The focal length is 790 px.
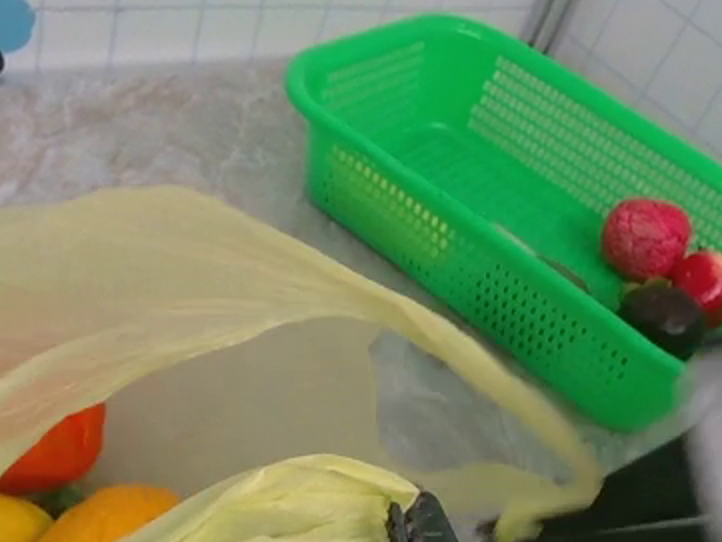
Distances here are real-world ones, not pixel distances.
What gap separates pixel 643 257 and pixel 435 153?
20.1 cm

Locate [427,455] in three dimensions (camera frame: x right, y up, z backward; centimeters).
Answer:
(3.9, -10.7, -45.8)

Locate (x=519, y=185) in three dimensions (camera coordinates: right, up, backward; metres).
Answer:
(0.140, 0.076, -0.690)

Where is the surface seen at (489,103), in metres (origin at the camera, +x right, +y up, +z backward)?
(0.115, 0.151, -0.703)

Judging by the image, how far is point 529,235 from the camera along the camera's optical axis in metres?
0.641

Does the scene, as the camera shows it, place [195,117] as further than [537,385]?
Yes

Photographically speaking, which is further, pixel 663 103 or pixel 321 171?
pixel 663 103

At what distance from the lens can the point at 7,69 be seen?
641mm

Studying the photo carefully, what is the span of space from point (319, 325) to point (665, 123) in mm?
552

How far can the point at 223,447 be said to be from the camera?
416 mm

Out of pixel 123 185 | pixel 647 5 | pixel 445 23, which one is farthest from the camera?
pixel 647 5

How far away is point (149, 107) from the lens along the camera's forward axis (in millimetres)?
631

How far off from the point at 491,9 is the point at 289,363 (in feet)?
1.949

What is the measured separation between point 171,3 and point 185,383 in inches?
15.16

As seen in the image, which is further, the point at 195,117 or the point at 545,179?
the point at 545,179

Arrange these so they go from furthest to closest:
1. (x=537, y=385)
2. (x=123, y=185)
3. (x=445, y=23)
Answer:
1. (x=445, y=23)
2. (x=123, y=185)
3. (x=537, y=385)

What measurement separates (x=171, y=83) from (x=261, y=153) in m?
0.109

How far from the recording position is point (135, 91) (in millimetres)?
642

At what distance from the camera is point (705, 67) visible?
0.813 meters

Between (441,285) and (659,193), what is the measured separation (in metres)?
0.231

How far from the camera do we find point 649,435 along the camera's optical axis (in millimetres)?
517

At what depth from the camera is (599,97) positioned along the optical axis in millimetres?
647

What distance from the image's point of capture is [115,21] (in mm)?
664
